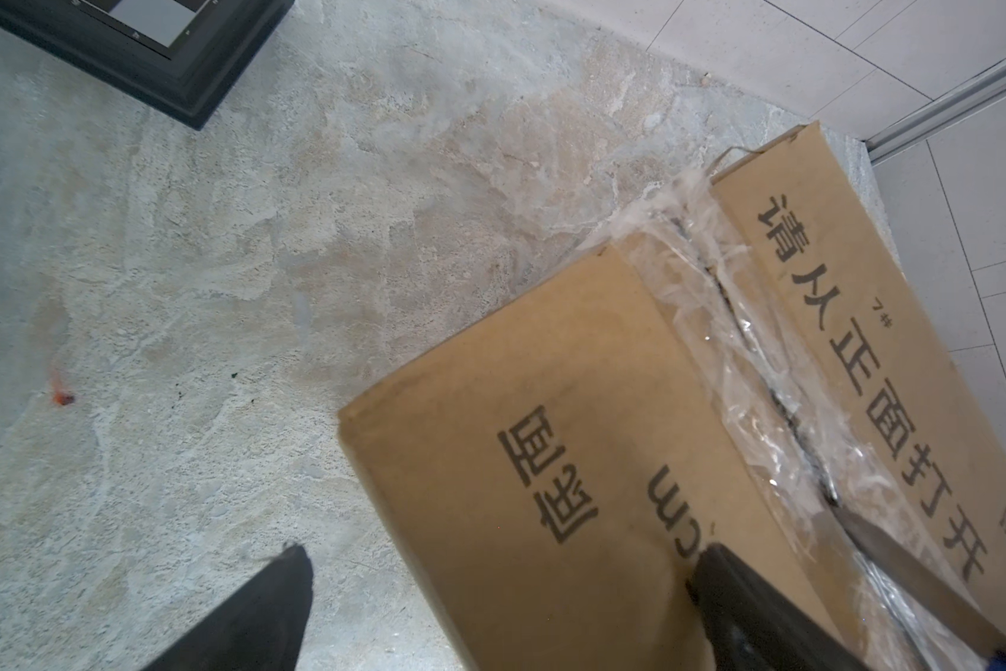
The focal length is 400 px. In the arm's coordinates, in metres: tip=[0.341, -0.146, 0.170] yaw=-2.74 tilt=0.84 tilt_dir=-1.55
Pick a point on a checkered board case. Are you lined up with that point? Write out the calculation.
Checkered board case: at (124, 19)
Going straight down, the gripper lands at: (499, 568)
Gap right in the picture ≈ -0.161 m
Gap up in the picture ≈ 0.233 m
Picture right, in the arm's axes = (cos(yaw), sin(yaw)) = (cos(-2.74), sin(-2.74)) = (-0.920, -0.391)
Picture up, in the arm's axes = (-sin(yaw), cos(yaw)) = (0.391, -0.920)
Move = gap right × picture right + gap up × picture up = -0.161 × (-0.920, -0.391) + 0.233 × (0.391, -0.920) = (0.239, -0.151) m
New position = tip + move = (0.341, -0.146) + (0.239, -0.151) = (0.580, -0.297) m
Length of the move = √(0.239² + (-0.151)²) = 0.283 m
Lined up (within 0.02 m)? 0.283 ≥ 0.02, so no
